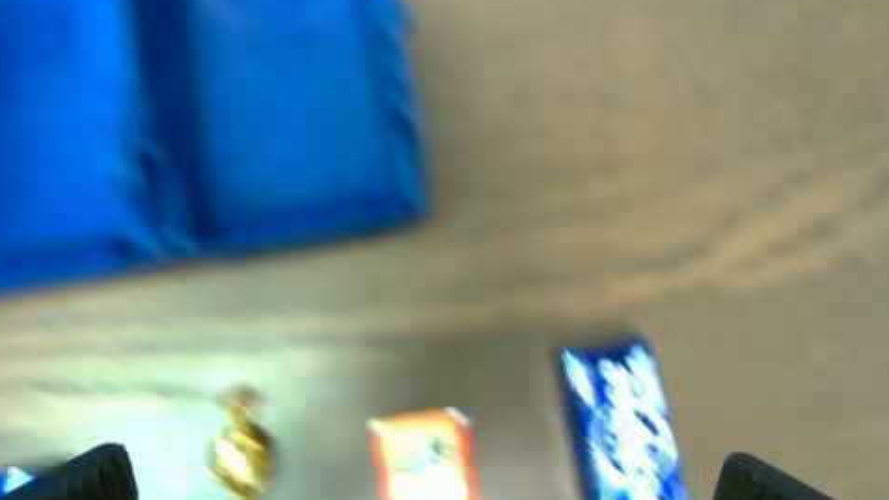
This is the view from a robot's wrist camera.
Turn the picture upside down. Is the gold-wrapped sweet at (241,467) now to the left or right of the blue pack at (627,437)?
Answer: Right
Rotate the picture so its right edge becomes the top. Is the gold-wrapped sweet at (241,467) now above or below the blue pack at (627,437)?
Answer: Below
